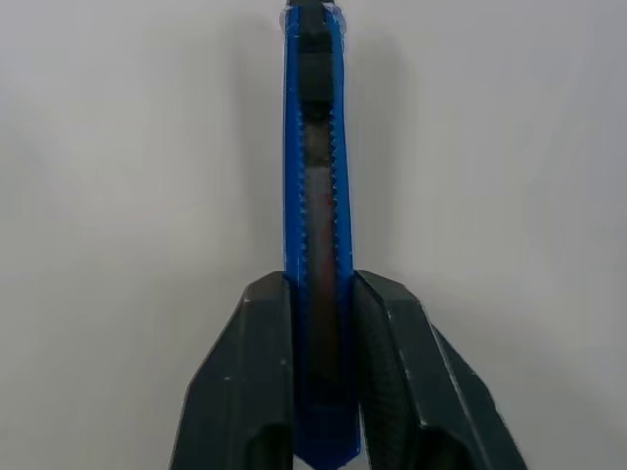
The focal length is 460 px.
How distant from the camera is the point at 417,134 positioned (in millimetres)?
121

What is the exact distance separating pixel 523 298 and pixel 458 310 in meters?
0.016

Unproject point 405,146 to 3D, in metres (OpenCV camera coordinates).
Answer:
(0.023, -0.023, 0.120)

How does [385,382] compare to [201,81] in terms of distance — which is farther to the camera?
[201,81]

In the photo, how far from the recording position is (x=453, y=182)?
115 mm

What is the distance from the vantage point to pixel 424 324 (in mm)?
72

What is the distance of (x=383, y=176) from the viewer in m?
0.115

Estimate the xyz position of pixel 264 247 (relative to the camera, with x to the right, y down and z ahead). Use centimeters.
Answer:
(-1.1, 0.3, 10.4)

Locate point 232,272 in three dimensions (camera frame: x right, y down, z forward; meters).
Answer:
(-0.018, 0.008, 0.101)

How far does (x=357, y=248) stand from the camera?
10.4 cm

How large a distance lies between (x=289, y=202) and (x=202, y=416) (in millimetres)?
52

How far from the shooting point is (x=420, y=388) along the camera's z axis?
6.2cm

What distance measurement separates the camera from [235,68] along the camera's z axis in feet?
0.432

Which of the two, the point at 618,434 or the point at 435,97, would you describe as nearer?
the point at 618,434

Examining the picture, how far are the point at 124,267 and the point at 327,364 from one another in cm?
5.3

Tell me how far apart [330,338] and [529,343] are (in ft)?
0.141

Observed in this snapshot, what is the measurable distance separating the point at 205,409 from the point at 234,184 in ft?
0.212

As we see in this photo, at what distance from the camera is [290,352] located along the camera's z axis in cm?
6.5

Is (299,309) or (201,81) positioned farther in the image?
(201,81)

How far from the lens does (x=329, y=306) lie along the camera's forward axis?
3.51 inches
